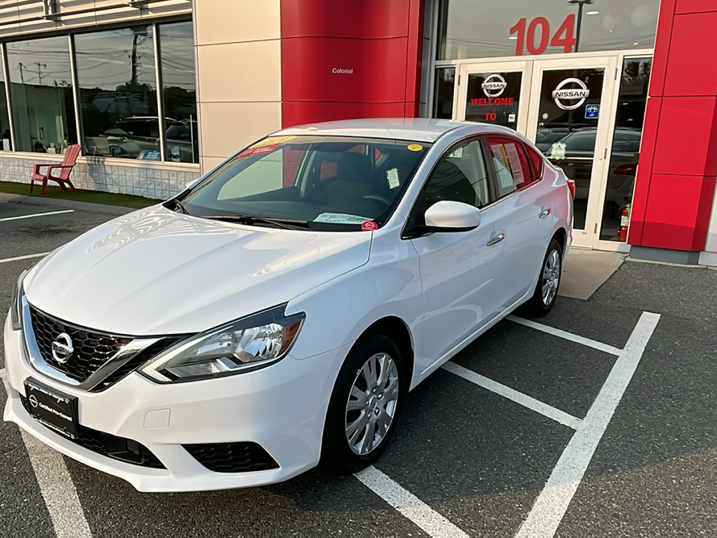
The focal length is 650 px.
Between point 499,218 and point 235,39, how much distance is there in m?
7.09

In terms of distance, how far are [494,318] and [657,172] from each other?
13.9 feet

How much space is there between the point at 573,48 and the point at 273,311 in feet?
23.1

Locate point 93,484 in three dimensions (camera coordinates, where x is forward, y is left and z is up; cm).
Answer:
(290, 123, -99)

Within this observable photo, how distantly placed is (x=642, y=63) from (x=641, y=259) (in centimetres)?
228

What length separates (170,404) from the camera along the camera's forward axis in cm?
236

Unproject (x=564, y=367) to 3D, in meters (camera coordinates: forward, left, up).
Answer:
(4.47, -1.42, -0.68)

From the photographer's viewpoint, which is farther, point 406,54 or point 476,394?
point 406,54

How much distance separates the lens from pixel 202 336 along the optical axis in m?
2.42

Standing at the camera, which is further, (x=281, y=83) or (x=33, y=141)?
(x=33, y=141)

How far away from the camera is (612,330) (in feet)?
17.3

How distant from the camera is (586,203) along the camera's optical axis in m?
8.38

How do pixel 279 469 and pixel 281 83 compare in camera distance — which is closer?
pixel 279 469

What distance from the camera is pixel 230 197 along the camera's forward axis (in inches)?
156

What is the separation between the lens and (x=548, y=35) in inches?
330

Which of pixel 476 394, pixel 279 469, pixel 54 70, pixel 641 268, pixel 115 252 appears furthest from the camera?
pixel 54 70

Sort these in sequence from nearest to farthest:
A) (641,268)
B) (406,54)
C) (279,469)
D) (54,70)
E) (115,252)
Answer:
1. (279,469)
2. (115,252)
3. (641,268)
4. (406,54)
5. (54,70)

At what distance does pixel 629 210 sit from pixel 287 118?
4824 mm

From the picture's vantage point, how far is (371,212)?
3.38 metres

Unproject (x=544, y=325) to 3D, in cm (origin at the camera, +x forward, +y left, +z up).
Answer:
(535, -153, -47)

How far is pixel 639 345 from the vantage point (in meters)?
4.93

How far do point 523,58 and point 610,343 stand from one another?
4829 millimetres

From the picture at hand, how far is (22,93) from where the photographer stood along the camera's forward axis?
14771 millimetres
